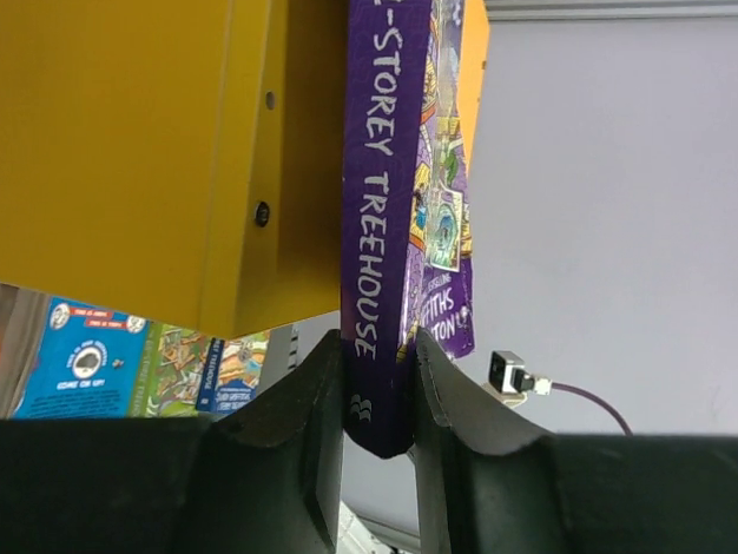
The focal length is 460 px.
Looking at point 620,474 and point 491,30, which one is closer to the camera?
point 620,474

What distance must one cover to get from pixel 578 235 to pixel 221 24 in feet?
2.573

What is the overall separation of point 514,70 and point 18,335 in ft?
2.667

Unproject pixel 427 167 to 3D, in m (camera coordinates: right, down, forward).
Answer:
(0.015, -0.028, 0.119)

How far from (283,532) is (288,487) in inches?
0.44

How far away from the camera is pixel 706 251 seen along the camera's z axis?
2.397ft

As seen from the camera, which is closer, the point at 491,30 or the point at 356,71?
the point at 356,71

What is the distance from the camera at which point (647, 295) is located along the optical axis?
0.764 m

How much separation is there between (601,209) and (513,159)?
0.571 ft

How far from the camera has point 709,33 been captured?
0.713 metres

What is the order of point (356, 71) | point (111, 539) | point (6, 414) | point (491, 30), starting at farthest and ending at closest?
1. point (491, 30)
2. point (6, 414)
3. point (356, 71)
4. point (111, 539)

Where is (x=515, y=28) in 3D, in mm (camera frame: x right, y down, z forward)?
(260, -440, 806)

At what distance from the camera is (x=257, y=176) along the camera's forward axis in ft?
0.415

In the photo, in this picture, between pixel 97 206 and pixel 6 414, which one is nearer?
pixel 97 206

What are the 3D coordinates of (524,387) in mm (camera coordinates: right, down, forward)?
(173, 123, 510)

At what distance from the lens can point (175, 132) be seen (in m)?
0.132

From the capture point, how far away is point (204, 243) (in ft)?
0.428

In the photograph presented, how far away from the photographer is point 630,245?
76.8 cm

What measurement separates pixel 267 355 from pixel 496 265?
448mm

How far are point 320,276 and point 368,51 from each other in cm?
8.5

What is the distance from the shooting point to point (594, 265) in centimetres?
78.9

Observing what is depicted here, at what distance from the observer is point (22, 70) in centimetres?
15.2

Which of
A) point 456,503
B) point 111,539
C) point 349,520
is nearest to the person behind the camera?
point 111,539
